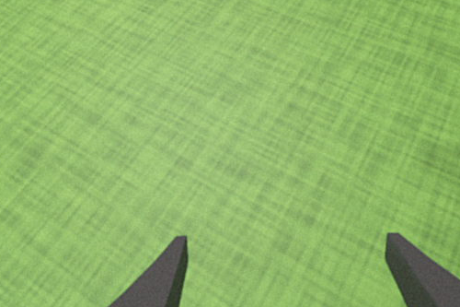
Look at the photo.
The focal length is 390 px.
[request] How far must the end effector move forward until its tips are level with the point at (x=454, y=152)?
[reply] 103 millimeters in the pointing direction.
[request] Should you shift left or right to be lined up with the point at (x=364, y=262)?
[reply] It's right for the point at (x=364, y=262).
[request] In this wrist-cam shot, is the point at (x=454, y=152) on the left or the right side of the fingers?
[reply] That's right.
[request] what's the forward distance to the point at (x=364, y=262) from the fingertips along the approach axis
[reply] Looks like 63 millimeters.
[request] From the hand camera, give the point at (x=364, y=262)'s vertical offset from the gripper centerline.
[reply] Estimate: 55 millimeters down.
